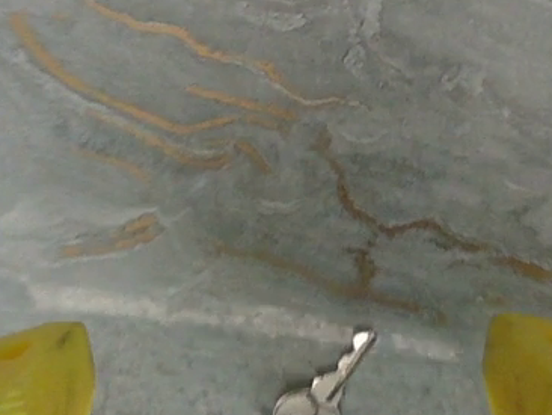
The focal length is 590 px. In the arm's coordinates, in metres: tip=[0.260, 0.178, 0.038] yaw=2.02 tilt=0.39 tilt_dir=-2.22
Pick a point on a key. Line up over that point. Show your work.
Key: at (312, 402)
Where the gripper would land: (311, 290)
Error right in the picture ≈ -0.001 m
Error up in the picture ≈ -0.024 m
Picture right, in the arm's axes = (cos(yaw), sin(yaw)) = (cos(2.02), sin(2.02)) = (-0.434, 0.901)
Picture up, in the arm's axes = (-sin(yaw), cos(yaw)) = (-0.901, -0.434)
Move = error right × picture right + error up × picture up = -0.001 × (-0.434, 0.901) + (-0.024) × (-0.901, -0.434) = (0.022, 0.010) m
Target = tip + move = (0.260, 0.178) + (0.022, 0.010) = (0.282, 0.188) m
Length of the move = √(0.022² + 0.010²) = 0.024 m
Lined up to begin with (within 0.02 m)? 0.024 ≥ 0.02, so no
